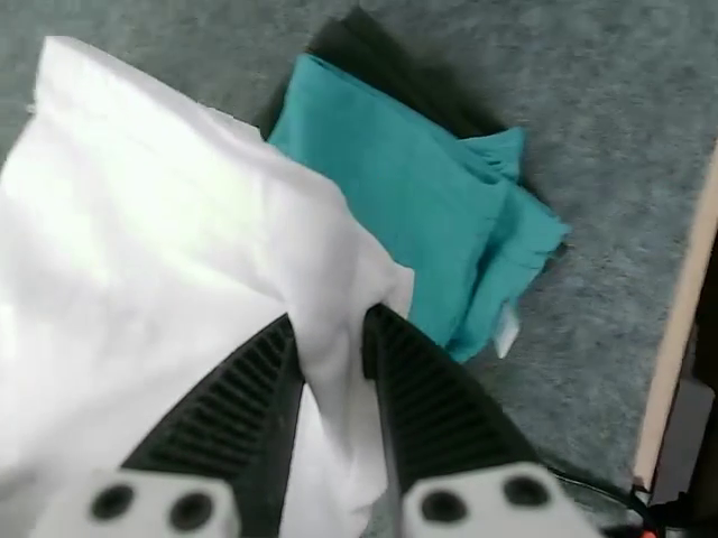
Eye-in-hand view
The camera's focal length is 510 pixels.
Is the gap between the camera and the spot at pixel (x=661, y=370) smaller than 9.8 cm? Nope.
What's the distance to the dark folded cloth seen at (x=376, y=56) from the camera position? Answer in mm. 249 mm.
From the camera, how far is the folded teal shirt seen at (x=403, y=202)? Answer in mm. 242 mm.
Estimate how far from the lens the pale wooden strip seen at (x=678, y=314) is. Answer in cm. 23.6 cm.
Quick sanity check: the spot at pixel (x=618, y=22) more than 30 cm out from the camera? Nope.
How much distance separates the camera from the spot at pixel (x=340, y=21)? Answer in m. 0.255 m.
